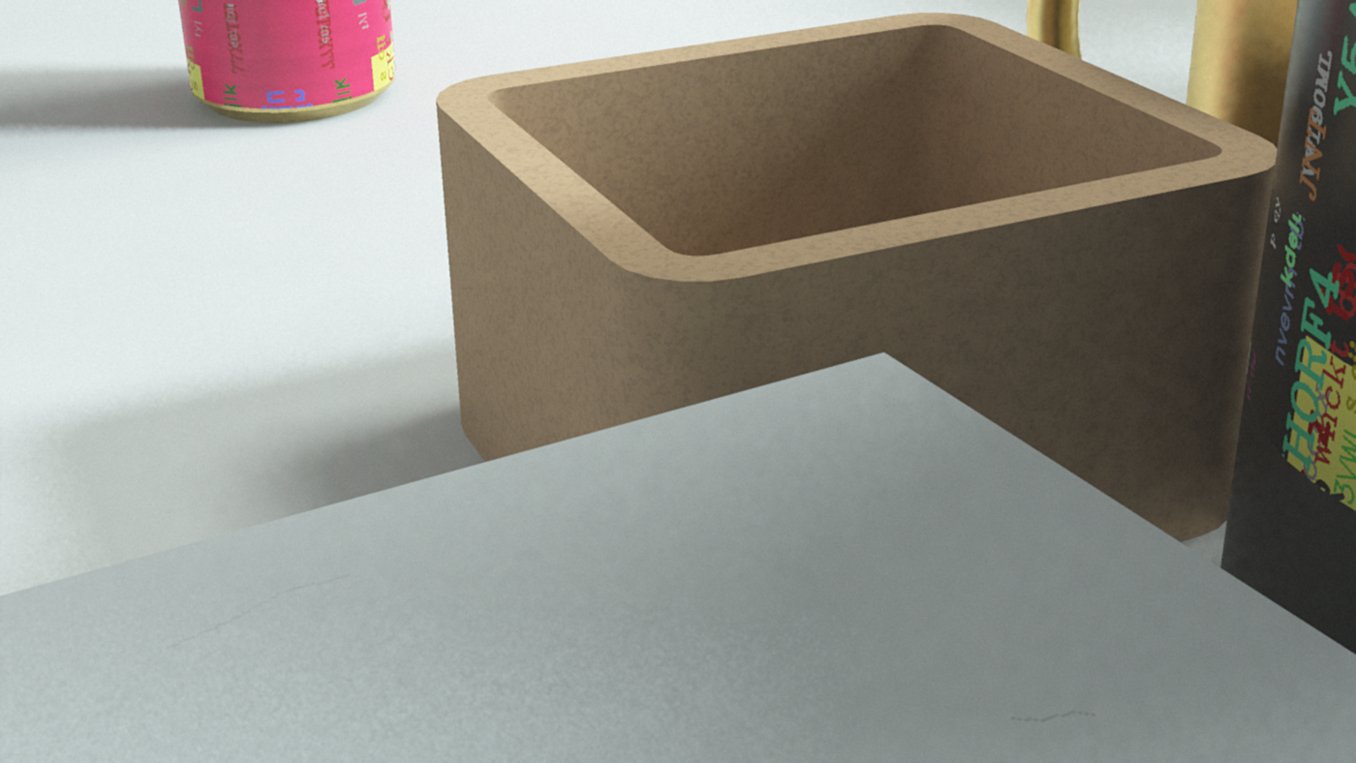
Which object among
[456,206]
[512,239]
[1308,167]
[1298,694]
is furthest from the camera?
[456,206]

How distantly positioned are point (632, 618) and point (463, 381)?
14.3 centimetres

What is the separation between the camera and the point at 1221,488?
0.276m

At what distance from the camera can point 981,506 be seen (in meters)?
0.183

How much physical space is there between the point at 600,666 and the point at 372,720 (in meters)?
0.020

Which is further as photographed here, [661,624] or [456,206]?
[456,206]

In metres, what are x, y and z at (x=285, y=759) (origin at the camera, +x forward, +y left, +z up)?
(0.149, 0.032, -0.031)

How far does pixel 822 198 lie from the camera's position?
0.326 m

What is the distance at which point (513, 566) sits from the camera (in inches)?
6.86

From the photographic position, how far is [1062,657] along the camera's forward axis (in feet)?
0.524

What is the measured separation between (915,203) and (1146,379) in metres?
0.086

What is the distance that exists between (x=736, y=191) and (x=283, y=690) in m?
0.177

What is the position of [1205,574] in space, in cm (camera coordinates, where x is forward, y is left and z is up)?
(17.1, -4.9, -1.8)

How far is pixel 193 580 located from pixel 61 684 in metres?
0.018

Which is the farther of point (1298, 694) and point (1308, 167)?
point (1308, 167)

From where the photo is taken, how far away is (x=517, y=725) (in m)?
0.152

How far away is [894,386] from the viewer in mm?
207

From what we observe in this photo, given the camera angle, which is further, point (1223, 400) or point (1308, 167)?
point (1223, 400)

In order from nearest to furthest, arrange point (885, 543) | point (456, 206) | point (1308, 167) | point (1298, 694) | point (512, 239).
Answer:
1. point (1298, 694)
2. point (885, 543)
3. point (1308, 167)
4. point (512, 239)
5. point (456, 206)

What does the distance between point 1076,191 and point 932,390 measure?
0.180ft

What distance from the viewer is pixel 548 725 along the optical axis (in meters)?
0.152

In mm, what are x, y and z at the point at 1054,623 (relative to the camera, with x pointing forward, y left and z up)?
(164, -34, -22)

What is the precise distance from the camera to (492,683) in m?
0.158
